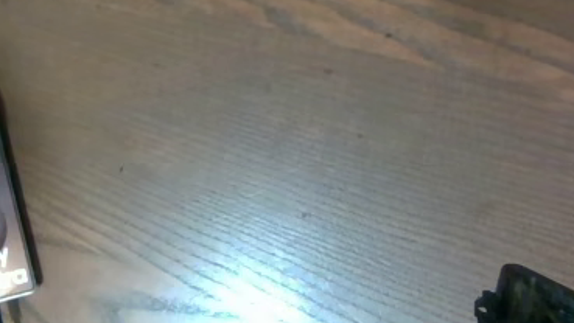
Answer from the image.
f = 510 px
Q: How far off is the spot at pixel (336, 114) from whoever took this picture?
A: 30.6 centimeters
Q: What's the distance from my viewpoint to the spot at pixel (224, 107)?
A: 32.0 centimeters
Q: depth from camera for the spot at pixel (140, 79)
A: 33.1 centimeters
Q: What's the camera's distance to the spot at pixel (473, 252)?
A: 29.6 centimeters
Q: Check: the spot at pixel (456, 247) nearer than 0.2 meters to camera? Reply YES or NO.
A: NO
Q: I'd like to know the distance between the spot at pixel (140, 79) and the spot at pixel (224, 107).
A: 6.4 centimeters
